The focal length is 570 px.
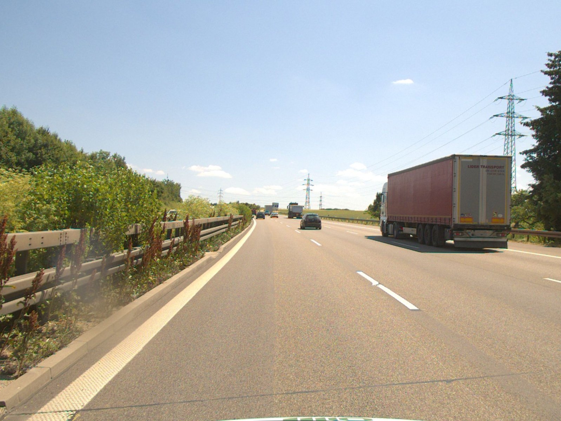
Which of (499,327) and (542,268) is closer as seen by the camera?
(499,327)

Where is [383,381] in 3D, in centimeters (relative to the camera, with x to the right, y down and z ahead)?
(97, 153, 532)

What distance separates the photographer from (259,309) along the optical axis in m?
9.10

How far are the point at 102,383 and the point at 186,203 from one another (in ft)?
82.6

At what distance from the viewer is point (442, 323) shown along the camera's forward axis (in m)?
8.12

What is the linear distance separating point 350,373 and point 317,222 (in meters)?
45.9

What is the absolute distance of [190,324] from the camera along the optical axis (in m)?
7.97

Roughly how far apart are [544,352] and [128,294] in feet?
18.8

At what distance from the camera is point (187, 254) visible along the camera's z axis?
46.9ft

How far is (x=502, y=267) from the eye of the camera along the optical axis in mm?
17183

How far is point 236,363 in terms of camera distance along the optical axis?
5.86 metres

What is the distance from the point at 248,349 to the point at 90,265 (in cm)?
286

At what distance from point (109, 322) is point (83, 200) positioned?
6.37ft

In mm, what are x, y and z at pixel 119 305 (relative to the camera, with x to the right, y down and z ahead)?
(-2390, 1339, 8502)

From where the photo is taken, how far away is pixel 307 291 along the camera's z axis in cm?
1136

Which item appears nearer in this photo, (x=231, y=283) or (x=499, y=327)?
(x=499, y=327)

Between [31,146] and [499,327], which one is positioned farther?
[31,146]

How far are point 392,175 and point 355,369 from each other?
103 feet

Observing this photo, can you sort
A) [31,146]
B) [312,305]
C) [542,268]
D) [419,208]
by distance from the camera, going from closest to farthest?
[312,305] < [542,268] < [419,208] < [31,146]

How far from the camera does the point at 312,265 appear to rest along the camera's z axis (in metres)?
17.3

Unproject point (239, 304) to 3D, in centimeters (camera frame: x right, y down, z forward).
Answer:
(-70, 152, 968)

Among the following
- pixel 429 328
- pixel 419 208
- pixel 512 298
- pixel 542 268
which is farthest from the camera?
pixel 419 208

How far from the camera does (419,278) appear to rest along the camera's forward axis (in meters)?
13.9
